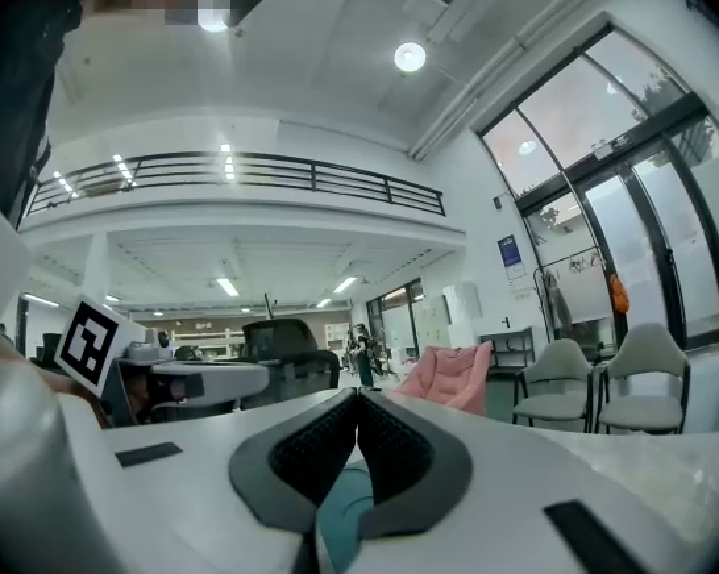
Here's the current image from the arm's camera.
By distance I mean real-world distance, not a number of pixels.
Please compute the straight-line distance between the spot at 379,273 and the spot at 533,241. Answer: 3.489 m
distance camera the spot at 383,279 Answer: 5.600 m
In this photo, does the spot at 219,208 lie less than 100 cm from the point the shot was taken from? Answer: no
